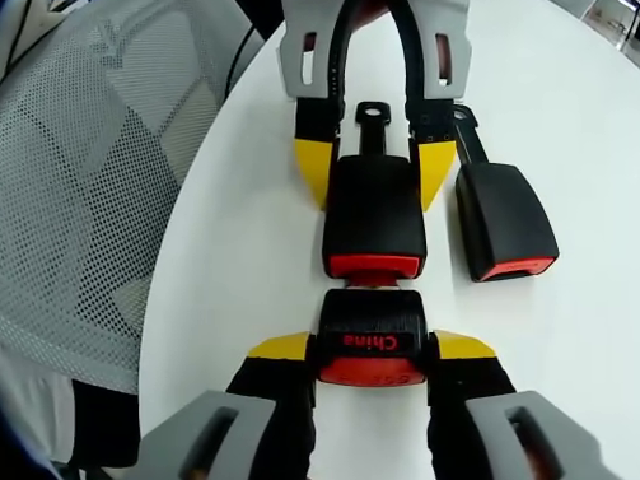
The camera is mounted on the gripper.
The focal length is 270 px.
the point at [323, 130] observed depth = 5.1 in
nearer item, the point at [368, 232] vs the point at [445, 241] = the point at [368, 232]
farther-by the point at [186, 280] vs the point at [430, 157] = 1.2 in
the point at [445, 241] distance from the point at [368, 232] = 2.3 in
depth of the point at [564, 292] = 4.7 in
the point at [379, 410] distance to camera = 4.5 in
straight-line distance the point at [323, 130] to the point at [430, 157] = 2.3 in
